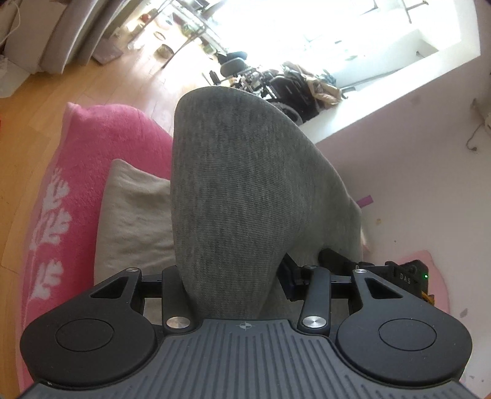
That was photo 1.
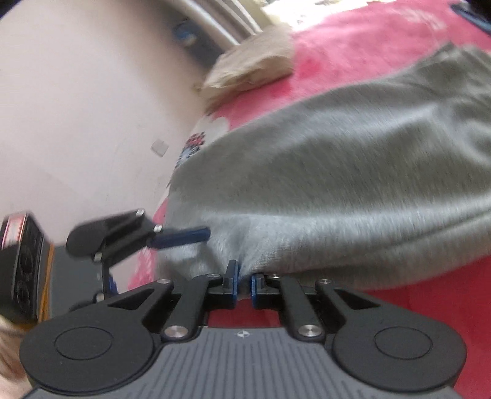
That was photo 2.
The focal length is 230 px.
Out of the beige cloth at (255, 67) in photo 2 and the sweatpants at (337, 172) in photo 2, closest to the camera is the sweatpants.
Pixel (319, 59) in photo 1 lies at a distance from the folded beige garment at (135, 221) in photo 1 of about 2.76 m.
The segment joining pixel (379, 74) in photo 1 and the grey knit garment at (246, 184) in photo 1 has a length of 2.19 m.
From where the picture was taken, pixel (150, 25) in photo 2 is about 1.01 m away.
